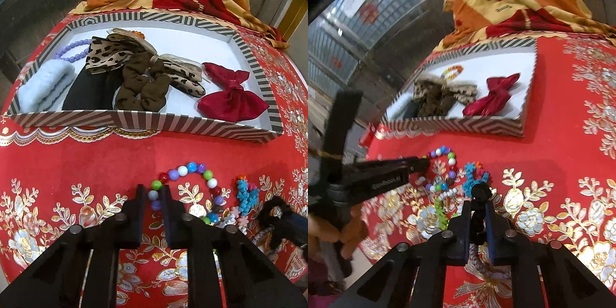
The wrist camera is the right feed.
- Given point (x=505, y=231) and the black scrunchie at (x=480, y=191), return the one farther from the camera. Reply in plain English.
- When point (x=505, y=231) and the black scrunchie at (x=480, y=191) are compared by camera distance, the farther is the black scrunchie at (x=480, y=191).
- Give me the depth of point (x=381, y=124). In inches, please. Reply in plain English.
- The camera is separated from point (x=381, y=124) by 14.8 inches.
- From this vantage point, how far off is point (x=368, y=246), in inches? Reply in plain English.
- In camera coordinates, point (x=368, y=246) has a depth of 8.8 inches.
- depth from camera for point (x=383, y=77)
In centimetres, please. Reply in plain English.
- The camera sees point (x=383, y=77) at a depth of 101.4 centimetres.
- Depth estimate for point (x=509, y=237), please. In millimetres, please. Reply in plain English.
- The camera sees point (x=509, y=237) at a depth of 63 millimetres.
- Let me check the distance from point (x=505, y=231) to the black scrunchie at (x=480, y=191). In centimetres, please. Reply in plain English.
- In the real scene, point (x=505, y=231) and the black scrunchie at (x=480, y=191) are separated by 5.4 centimetres, point to point.
